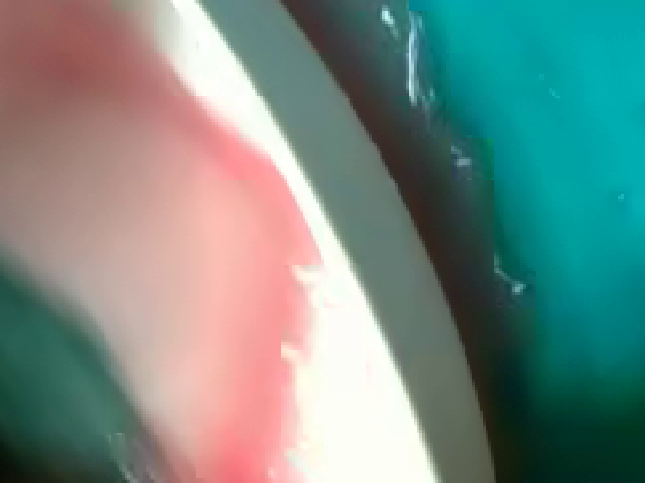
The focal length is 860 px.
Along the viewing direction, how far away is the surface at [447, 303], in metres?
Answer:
0.09 metres
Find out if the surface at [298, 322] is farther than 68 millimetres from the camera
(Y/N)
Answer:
Y
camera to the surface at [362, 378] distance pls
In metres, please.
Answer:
0.10 metres
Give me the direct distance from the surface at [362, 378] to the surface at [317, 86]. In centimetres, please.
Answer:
3 centimetres
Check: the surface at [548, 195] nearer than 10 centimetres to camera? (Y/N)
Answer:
Y
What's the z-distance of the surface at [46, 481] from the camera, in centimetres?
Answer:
13 centimetres
